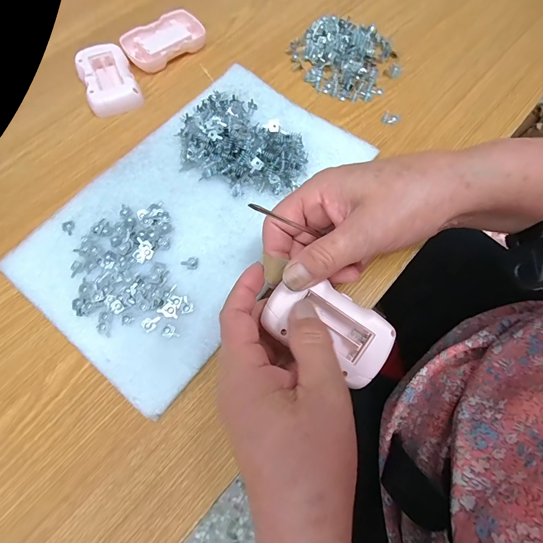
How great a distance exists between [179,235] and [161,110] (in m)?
0.156

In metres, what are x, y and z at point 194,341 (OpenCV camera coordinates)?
(-0.059, 0.054, 0.245)

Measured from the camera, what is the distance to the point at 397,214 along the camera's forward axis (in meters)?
0.178

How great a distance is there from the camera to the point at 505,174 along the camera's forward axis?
0.605 ft

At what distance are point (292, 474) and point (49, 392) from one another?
199mm

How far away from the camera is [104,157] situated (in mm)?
317

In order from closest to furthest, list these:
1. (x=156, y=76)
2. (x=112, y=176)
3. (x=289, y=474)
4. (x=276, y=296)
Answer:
(x=289, y=474)
(x=276, y=296)
(x=112, y=176)
(x=156, y=76)

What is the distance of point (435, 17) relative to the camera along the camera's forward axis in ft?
1.366

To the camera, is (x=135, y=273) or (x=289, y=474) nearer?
(x=289, y=474)

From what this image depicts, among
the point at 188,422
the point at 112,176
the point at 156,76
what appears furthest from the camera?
the point at 156,76

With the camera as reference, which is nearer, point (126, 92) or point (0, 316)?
point (0, 316)

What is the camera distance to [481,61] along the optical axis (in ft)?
1.264

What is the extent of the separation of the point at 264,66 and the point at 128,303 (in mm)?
311

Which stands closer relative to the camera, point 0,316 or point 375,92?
point 0,316

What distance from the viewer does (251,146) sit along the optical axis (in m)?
0.292

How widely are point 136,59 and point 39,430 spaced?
0.377m

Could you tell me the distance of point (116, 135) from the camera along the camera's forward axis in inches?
12.84

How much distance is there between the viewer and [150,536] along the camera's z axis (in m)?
0.210

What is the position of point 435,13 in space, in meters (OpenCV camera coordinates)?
(0.216, -0.339, 0.419)

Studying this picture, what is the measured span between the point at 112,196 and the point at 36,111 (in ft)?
0.490

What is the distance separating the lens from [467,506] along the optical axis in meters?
0.208

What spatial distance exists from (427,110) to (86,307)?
396 mm

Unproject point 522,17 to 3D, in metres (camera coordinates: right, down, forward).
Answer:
(0.338, -0.343, 0.429)
